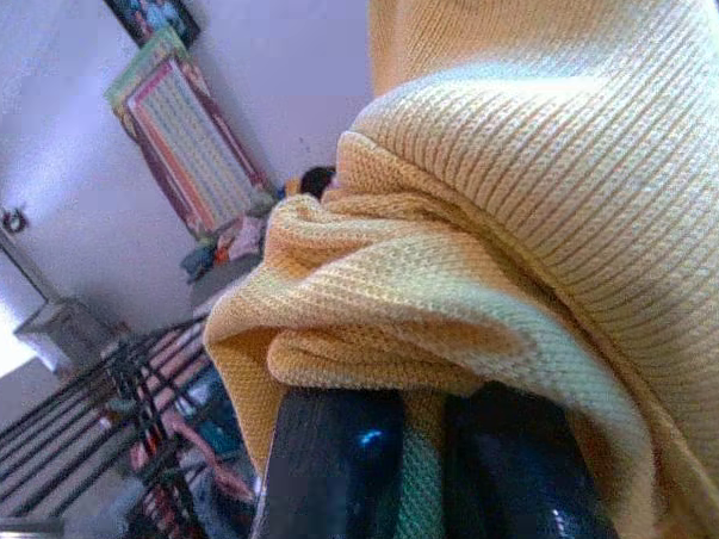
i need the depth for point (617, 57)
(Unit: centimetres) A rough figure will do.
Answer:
6 centimeters
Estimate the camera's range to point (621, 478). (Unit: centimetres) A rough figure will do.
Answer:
7 centimeters
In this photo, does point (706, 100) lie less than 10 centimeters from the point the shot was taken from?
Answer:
Yep
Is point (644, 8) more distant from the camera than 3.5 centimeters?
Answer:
Yep
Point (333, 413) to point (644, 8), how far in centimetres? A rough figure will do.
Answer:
7 centimeters
